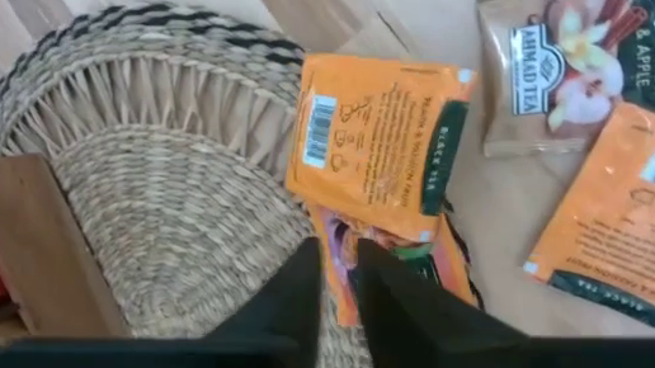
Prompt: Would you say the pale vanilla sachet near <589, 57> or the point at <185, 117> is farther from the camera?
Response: point at <185, 117>

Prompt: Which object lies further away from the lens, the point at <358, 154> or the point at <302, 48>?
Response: point at <302, 48>

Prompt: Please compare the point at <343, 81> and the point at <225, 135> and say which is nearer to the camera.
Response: point at <343, 81>

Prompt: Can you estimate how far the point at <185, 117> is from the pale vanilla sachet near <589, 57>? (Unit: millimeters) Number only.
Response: 182

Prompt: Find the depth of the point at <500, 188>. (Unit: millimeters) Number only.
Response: 178

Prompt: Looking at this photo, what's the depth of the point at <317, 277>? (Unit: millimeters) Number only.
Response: 83

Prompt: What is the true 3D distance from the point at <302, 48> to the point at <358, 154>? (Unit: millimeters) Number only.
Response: 63

